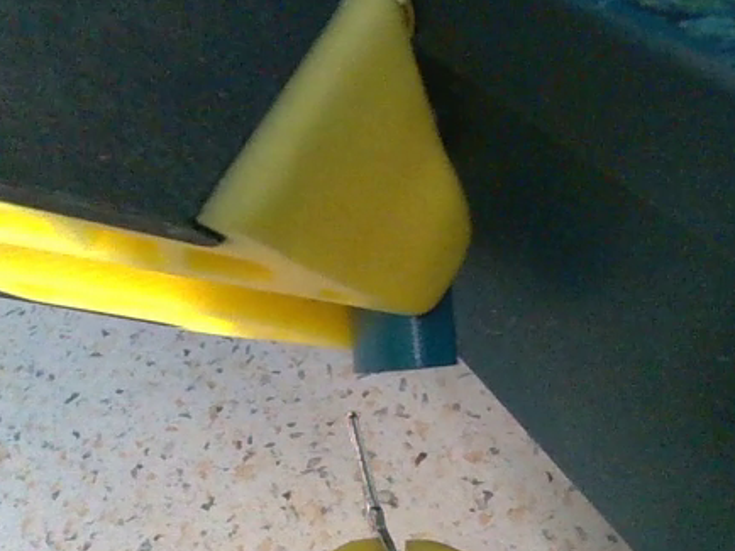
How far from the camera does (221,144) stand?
0.212 ft

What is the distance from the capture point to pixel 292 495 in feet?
0.503

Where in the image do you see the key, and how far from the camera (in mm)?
[376,517], 141 mm

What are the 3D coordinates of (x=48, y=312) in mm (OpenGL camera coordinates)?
(-102, -12, -213)

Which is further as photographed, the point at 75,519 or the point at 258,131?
the point at 75,519

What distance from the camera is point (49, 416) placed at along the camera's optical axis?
18.7 centimetres

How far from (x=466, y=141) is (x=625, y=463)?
0.057 meters

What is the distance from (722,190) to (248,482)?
128 millimetres

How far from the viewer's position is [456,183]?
0.093 meters

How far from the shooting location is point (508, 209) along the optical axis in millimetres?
100

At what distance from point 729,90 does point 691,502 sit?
0.201 ft

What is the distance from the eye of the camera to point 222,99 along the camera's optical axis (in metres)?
0.065

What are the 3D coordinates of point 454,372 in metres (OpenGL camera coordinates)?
(0.022, -0.024, -0.162)

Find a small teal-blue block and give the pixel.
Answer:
[405,341]

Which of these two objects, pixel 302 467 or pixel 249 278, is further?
pixel 302 467

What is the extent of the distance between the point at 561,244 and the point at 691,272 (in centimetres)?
2.2

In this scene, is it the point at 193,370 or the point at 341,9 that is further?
the point at 193,370

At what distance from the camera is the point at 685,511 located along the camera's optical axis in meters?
0.095

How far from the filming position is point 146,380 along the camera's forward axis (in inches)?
7.33
